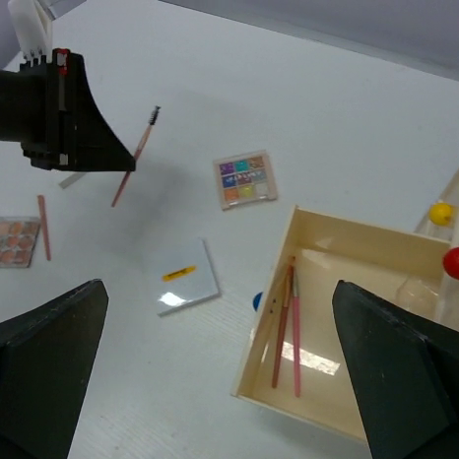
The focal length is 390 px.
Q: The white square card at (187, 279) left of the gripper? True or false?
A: True.
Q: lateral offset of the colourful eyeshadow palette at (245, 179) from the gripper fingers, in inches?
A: Right by 1.3 inches.
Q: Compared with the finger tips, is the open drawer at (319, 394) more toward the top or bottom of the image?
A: Bottom.
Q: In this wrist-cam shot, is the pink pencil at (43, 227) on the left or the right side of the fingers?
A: Left.
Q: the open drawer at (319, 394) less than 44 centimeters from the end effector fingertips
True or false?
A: True.
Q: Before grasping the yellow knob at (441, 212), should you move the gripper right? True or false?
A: True.
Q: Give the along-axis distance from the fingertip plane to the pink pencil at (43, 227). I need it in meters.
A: Around 0.264 meters.
